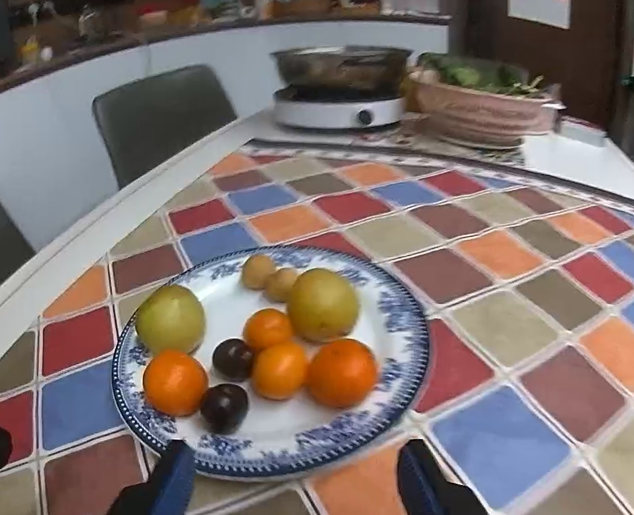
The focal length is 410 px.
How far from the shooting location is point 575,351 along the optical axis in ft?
0.855

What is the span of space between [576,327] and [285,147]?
1.664ft

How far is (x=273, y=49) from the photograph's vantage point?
1782 millimetres

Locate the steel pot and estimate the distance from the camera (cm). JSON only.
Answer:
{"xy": [340, 64], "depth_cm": 62.3}

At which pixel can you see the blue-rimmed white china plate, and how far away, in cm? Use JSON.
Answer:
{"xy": [270, 461], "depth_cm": 18.9}

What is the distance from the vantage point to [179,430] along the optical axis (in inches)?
8.20

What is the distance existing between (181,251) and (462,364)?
11.13 inches

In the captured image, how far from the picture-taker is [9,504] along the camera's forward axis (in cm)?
16.6

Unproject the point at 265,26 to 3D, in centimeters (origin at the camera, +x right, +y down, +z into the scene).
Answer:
(-22.0, -111.6, 173.1)

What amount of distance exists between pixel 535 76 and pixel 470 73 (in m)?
1.548

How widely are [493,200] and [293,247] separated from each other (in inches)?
10.56

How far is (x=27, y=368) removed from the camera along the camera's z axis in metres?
0.267

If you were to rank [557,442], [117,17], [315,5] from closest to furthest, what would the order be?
1. [557,442]
2. [117,17]
3. [315,5]

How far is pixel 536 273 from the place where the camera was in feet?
1.127

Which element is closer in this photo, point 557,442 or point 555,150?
point 557,442

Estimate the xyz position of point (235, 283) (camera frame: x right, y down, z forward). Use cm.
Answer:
(-6.7, 2.0, 33.4)

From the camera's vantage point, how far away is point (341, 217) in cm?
43.6

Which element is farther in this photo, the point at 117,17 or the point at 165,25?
the point at 165,25

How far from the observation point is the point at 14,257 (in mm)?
659
